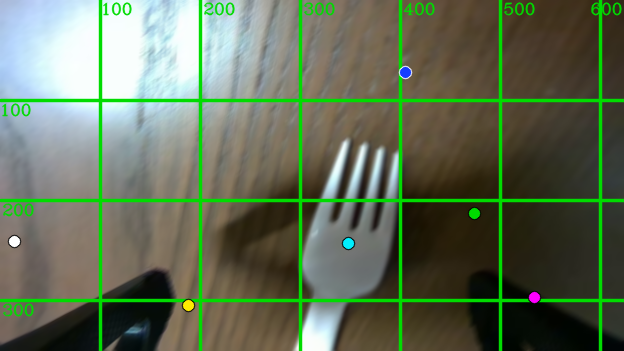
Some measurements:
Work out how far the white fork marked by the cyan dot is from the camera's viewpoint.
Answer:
Around 10.3 centimetres.
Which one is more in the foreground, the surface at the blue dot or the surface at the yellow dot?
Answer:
Looks like the surface at the blue dot.
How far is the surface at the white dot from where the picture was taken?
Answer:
I'd estimate 12.1 centimetres.
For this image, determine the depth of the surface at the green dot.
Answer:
Maybe 10.1 centimetres.
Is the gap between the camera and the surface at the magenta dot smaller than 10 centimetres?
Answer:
yes
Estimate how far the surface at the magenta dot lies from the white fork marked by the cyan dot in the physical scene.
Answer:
Around 5.1 centimetres, point to point.
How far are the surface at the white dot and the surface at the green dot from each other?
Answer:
roughly 16.8 centimetres
